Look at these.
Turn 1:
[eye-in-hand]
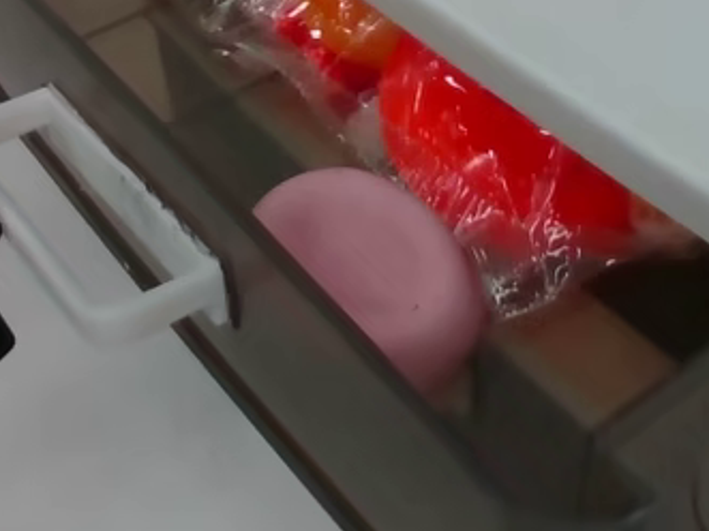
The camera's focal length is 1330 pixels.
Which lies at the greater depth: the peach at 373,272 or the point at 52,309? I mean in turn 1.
The point at 52,309.
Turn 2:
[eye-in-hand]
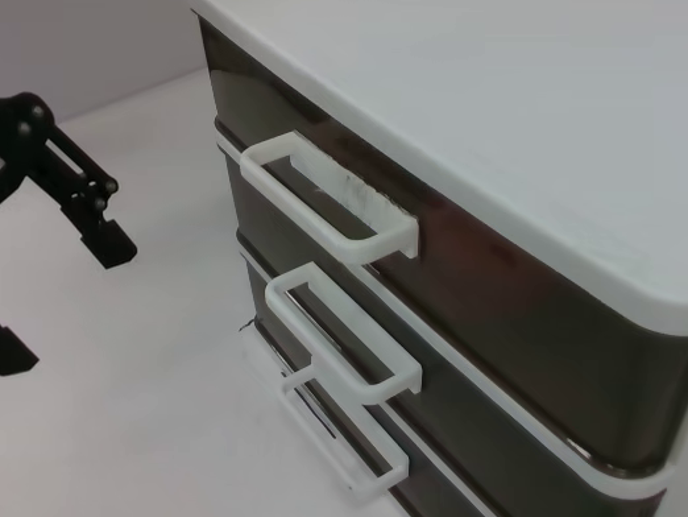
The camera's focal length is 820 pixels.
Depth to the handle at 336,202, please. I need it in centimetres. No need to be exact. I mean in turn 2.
40 centimeters.
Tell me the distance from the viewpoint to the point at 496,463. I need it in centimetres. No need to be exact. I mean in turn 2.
39 centimeters.
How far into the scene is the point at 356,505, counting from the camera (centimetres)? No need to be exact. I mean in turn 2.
52 centimeters.
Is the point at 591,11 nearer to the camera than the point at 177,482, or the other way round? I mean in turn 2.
The point at 591,11.
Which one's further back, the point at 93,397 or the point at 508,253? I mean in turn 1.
The point at 93,397.
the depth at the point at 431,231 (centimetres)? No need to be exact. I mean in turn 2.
34 centimeters.
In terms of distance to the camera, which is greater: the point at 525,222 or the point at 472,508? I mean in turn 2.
The point at 472,508.
